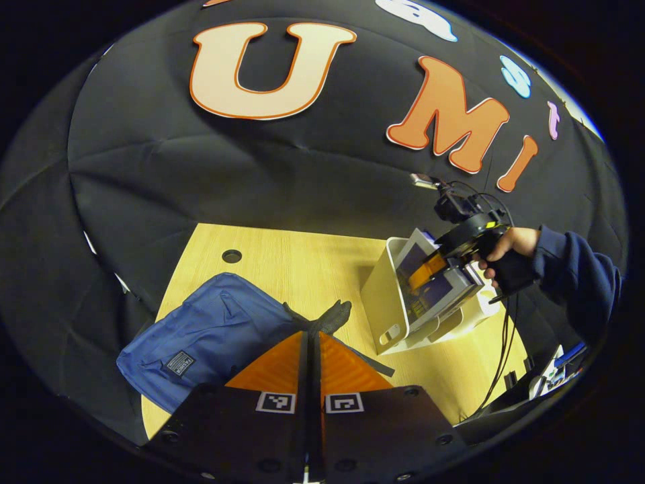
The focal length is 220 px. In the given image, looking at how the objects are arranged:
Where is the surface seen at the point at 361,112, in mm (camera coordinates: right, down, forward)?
(94, -330, 399)

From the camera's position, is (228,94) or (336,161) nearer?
(228,94)

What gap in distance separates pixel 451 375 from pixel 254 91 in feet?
2.955

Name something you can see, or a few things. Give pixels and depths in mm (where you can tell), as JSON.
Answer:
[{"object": "bag", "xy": [333, 315]}, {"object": "wooden table", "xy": [306, 269], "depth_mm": 609}]

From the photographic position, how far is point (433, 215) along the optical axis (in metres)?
0.711

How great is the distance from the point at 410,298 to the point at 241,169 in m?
0.536

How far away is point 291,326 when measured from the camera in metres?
0.341

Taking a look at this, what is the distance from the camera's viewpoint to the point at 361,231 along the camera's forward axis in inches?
29.93

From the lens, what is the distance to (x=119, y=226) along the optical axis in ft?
1.503

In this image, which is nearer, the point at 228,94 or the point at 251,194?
the point at 228,94

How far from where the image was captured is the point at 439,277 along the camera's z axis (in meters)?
0.344

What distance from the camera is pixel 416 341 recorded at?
1.396ft

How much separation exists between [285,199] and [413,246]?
0.382m

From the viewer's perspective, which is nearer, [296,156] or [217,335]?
[217,335]

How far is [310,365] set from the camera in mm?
98

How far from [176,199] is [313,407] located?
676 mm

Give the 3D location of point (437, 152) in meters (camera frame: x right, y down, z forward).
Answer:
(0.322, -0.282, 0.488)

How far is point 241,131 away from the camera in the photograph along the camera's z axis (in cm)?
41.4
